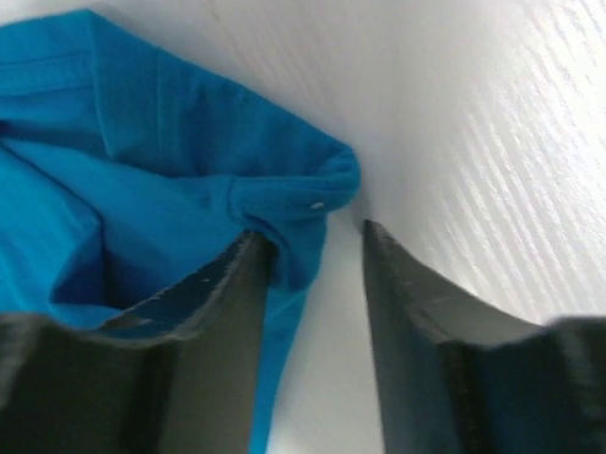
Query: Looking at the image, how far left or right of the fingertips is the blue cloth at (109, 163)? I need it in m. No need to be exact.
Result: 0.07 metres to the left
